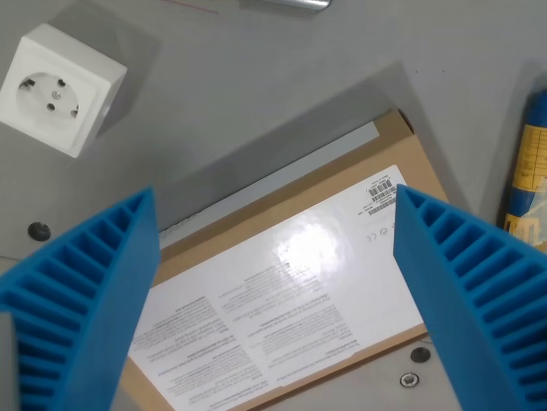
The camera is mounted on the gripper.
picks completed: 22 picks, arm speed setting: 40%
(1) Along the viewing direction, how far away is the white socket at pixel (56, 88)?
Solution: 0.408 meters
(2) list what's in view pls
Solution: Cardboard box, white socket, blue and yellow cylinder, metallic object, blue gripper fingers
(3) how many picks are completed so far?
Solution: 22 picks
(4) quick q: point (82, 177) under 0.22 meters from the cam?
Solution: No
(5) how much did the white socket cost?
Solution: Can't tell the price of the socket from a photo.
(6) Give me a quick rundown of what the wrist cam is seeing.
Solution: The view is down onto a grey surface, with a flat cardboard box carrying a big white printed label between two blue ribbed gripper fingers. A white power socket sits at the upper left, and a blue and yellow cylindrical item is at the right edge. There's also part of a shiny metallic object at the top and a few dark round fittings on the surface.
